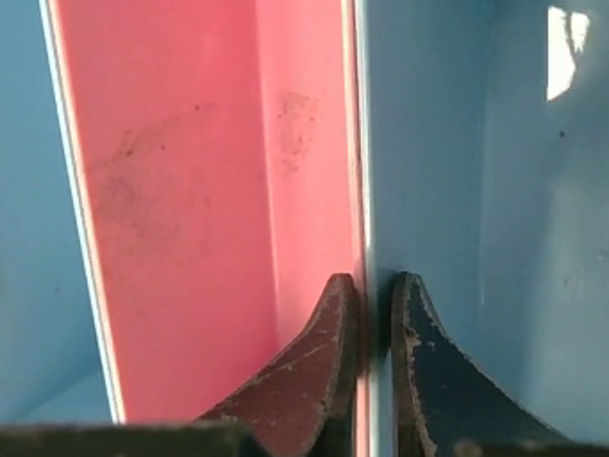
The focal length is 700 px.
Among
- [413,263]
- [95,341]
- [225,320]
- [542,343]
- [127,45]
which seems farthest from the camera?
[95,341]

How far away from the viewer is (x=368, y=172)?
0.409 ft

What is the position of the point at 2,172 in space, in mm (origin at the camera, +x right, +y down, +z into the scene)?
(-91, -17, 224)

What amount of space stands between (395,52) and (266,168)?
0.097 meters

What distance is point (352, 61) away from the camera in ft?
0.388

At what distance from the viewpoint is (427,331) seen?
0.107 metres

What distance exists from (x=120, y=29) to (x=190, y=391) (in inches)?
4.14

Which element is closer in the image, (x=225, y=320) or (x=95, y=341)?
(x=225, y=320)

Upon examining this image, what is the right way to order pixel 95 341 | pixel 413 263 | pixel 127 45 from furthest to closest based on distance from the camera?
pixel 95 341, pixel 127 45, pixel 413 263

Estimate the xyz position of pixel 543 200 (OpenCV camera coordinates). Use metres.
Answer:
(0.062, -0.007, 0.176)

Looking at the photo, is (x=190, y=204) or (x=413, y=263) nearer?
(x=413, y=263)

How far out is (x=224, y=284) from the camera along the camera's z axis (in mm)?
214

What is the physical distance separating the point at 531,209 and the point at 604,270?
2.4 centimetres

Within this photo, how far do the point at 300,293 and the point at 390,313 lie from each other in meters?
0.112

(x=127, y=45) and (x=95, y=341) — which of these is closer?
(x=127, y=45)

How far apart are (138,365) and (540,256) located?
11.1 cm

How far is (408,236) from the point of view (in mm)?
143

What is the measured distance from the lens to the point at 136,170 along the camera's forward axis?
0.596ft

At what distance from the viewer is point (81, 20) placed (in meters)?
0.159

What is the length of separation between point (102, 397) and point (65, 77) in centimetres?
13.7

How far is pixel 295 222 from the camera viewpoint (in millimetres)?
218

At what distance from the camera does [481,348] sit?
20.3cm

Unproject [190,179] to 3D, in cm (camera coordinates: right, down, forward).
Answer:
(-3.0, -1.4, 19.6)
